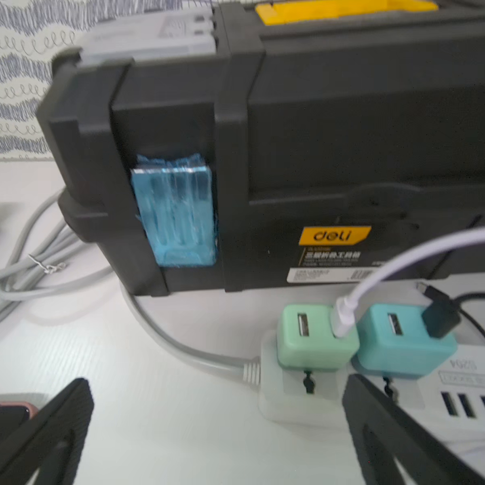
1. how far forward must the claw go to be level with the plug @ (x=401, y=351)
The plug @ (x=401, y=351) lies ahead of the gripper tips, along the gripper axis, by 4.3 cm.
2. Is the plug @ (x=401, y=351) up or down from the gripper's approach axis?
To aim directly at the plug @ (x=401, y=351), the end effector must shift, in its own frame, down.
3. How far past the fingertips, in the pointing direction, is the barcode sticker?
The barcode sticker lies ahead of the gripper tips, along the gripper axis, by 13.1 cm.
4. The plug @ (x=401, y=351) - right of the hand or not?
yes
